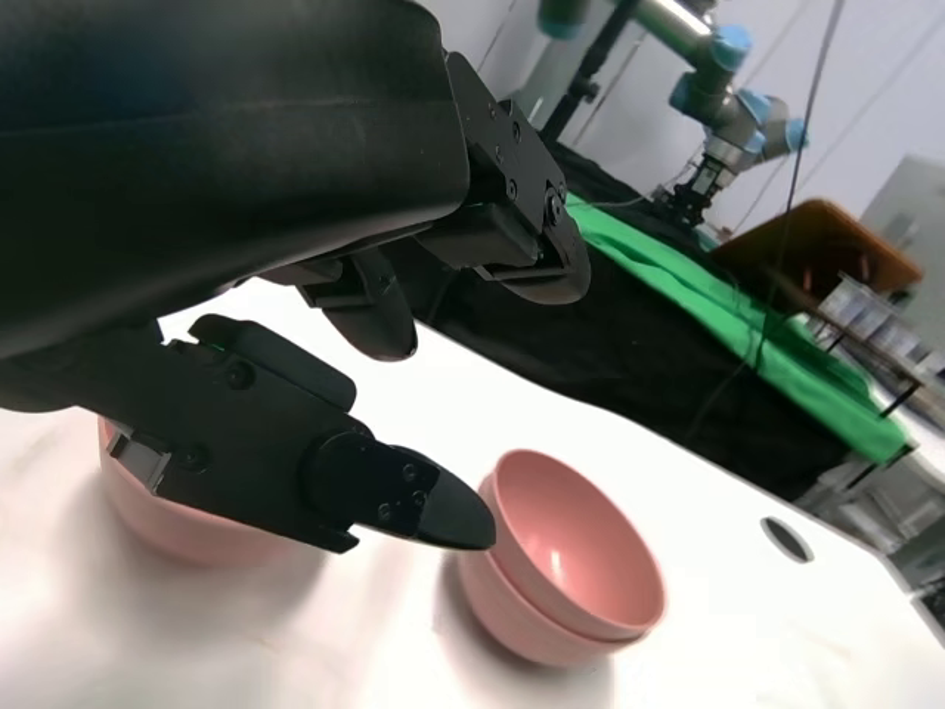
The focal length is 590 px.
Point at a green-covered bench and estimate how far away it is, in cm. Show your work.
Location: (709, 296)
Edges: (601, 210), (905, 446)
Size in pixels = sqrt((905 - 601)^2 + (446 - 210)^2) = 385 px
Actual size: about 63.2 cm
Depth = focal length * actual size / size in pixels = 590 * 63.2 / 385 = 96.9 cm
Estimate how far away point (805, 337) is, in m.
1.066
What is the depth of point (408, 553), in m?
0.339
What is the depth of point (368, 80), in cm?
7.8
